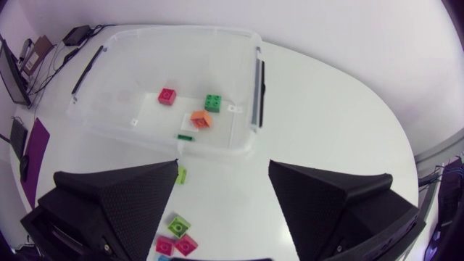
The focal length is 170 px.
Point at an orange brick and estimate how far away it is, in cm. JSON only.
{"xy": [200, 118], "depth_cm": 31.5}
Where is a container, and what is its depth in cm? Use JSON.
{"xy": [199, 61], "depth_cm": 28.2}
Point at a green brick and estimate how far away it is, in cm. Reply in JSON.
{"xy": [213, 98], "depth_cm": 35.1}
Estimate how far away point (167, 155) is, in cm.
32.1
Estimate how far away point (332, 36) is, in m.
0.36
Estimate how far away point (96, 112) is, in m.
0.23
